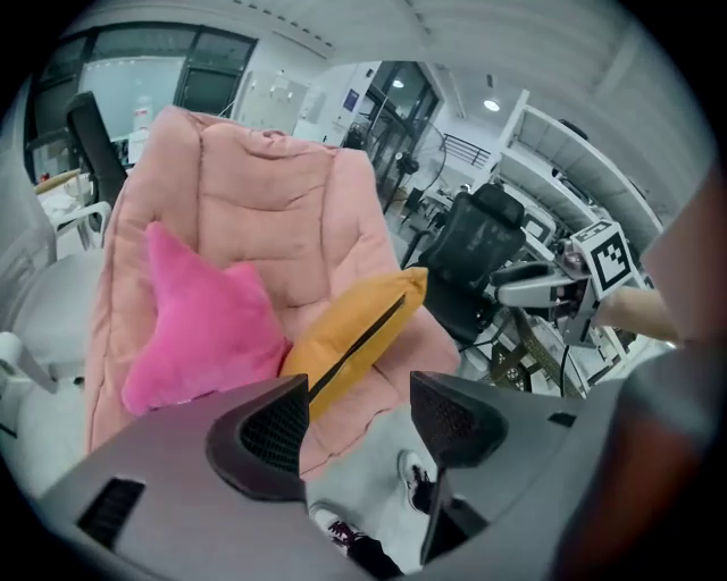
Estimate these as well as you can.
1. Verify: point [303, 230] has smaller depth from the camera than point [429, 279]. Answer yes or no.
Yes.
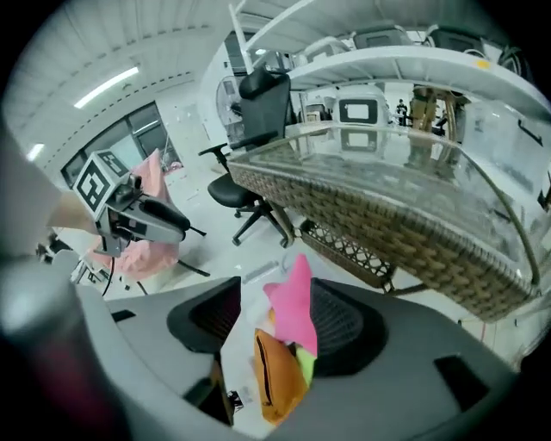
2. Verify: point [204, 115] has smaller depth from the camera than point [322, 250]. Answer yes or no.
No.
